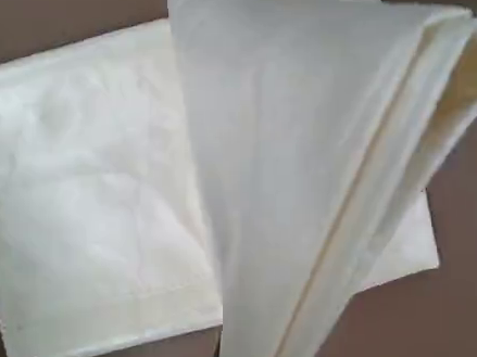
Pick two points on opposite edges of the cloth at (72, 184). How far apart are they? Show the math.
Real span ≈ 24.1 cm
Edge pixels: (40, 54), (114, 348)
Span in pixels = √((114 - 40)² + (348 - 54)²) = 303 px
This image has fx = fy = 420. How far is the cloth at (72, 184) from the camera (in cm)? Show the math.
Depth = focal length × real span / span in pixels = 420 × 24.1 / 303 = 33.4 cm
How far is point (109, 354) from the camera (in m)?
0.35
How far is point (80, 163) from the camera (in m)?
0.33
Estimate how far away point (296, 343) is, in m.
0.12
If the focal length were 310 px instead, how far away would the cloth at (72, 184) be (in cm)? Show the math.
Depth = focal length × real span / span in pixels = 310 × 24.1 / 303 = 24.7 cm
